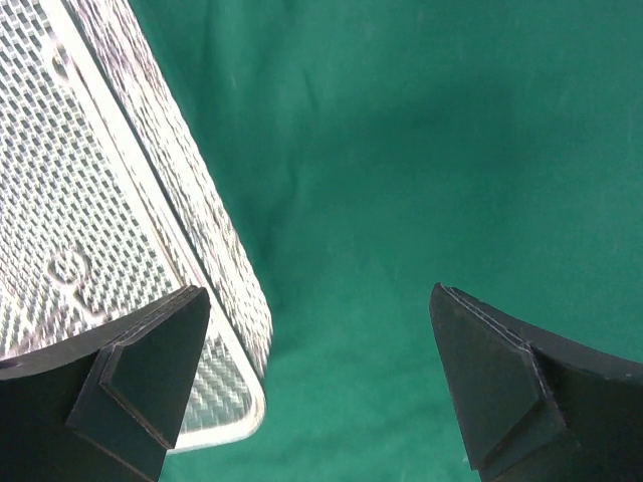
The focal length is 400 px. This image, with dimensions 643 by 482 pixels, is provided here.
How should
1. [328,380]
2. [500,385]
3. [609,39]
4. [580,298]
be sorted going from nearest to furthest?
[500,385]
[609,39]
[580,298]
[328,380]

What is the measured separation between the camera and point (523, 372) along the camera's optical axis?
8.3 cm

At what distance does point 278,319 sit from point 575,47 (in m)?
0.204

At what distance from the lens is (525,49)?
176 millimetres

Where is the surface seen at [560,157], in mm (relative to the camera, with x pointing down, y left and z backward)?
(-41, -118, -192)

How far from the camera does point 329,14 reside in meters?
0.177

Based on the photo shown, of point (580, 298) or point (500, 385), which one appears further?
point (580, 298)

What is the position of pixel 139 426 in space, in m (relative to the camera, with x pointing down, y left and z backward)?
(0.045, 0.044, -0.095)

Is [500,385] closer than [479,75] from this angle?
Yes

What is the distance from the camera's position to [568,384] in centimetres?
6.8

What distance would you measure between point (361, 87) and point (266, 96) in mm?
46

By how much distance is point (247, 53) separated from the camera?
0.186 m

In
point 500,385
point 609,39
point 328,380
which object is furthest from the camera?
point 328,380

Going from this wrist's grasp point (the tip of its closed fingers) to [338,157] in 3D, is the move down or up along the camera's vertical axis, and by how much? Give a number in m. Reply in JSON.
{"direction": "up", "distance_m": 0.061}

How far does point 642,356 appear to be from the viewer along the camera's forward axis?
0.756ft

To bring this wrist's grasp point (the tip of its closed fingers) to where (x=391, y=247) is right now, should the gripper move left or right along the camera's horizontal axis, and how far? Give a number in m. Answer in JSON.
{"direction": "right", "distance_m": 0.042}

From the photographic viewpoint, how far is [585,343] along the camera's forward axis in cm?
23.0

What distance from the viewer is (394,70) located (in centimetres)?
18.4

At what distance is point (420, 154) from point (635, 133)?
0.328 feet

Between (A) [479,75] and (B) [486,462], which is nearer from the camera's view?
(B) [486,462]

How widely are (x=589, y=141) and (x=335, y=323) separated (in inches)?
6.44

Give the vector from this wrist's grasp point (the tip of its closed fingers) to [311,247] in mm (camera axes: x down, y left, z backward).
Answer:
(-14, 1, -72)

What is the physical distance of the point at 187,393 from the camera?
0.420ft

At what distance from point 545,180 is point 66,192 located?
0.837 ft

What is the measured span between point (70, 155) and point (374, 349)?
0.205m

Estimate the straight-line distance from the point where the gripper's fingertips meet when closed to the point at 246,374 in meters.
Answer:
0.057

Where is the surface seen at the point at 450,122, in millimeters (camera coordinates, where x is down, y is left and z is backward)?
(-57, -63, -191)
